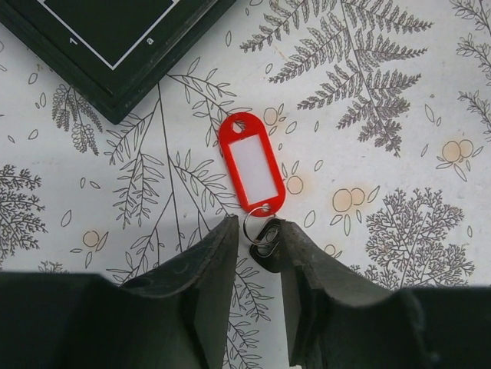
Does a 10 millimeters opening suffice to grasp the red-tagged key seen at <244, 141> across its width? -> no
